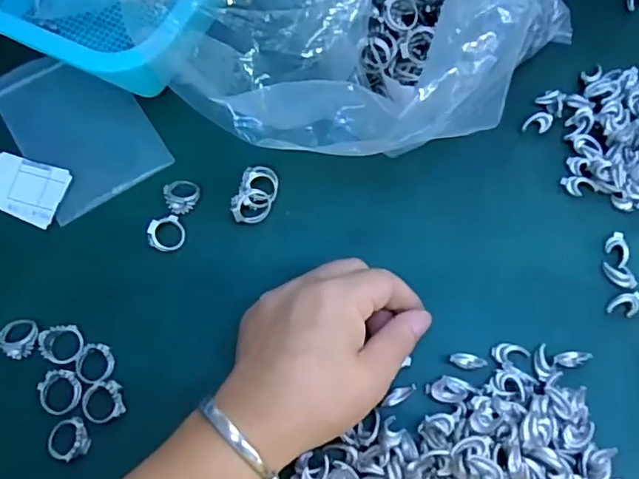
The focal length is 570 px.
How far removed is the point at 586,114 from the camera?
36.5cm

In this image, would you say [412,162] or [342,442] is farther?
[412,162]

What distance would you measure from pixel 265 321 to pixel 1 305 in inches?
6.62

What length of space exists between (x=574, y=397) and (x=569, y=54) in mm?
231

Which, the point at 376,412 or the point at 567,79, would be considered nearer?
the point at 376,412

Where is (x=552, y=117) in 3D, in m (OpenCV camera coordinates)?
(0.150, -0.079, 0.369)

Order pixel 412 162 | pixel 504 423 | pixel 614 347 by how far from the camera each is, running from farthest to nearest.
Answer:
pixel 412 162, pixel 614 347, pixel 504 423

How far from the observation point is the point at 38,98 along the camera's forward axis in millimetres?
387

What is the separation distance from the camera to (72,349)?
1.079 ft

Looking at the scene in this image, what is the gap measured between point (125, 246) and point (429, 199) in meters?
0.187

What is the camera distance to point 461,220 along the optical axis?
1.143 ft

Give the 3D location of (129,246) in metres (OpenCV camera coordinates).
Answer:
(-0.115, 0.004, 0.347)

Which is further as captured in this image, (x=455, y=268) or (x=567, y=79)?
(x=567, y=79)

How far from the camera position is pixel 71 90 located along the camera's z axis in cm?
38.7

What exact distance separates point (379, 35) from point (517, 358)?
0.656 ft

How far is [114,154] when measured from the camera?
368mm

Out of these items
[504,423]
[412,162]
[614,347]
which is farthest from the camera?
[412,162]

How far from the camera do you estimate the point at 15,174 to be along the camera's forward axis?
0.360 m

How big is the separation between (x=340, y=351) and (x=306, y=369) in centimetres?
1.8

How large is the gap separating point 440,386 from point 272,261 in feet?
0.394

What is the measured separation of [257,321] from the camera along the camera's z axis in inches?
11.25

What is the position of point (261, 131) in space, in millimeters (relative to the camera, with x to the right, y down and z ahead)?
(-23, -42, 224)

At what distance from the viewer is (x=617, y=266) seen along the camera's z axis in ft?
1.104
